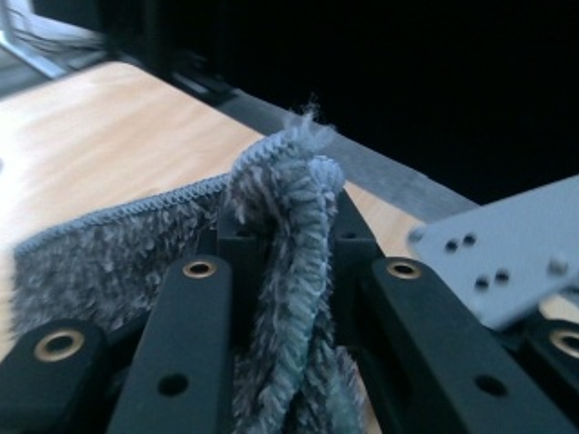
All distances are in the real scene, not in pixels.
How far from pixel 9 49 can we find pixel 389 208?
1.928m

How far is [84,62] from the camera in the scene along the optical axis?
165.9 centimetres

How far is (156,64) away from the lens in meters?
1.466

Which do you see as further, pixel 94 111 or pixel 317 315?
pixel 94 111

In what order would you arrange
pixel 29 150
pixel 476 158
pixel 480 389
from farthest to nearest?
pixel 476 158
pixel 29 150
pixel 480 389

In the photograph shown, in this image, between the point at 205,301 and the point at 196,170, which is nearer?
the point at 205,301

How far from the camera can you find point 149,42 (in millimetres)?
1420

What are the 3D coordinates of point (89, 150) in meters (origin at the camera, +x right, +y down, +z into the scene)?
(-0.199, -0.066, 0.372)

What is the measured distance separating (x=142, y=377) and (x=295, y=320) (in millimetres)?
34

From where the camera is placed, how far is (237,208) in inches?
3.61

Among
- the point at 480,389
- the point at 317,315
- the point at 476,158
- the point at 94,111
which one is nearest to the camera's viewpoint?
the point at 480,389

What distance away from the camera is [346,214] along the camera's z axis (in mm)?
96

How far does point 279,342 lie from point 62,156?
0.365 meters

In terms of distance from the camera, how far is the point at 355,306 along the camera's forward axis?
8.4 centimetres

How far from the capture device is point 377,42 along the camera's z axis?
102.5 centimetres

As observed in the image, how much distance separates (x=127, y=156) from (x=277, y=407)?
359 mm

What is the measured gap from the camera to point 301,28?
112.1cm

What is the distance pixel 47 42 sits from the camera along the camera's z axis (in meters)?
1.708

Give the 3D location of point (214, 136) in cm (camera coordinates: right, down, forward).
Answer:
(-8.5, -9.0, 43.4)

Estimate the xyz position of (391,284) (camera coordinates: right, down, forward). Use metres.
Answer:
(0.019, 0.012, 0.074)

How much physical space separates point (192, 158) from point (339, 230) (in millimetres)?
336

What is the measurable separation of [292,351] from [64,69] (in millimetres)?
1900

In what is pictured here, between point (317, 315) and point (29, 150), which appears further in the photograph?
point (29, 150)
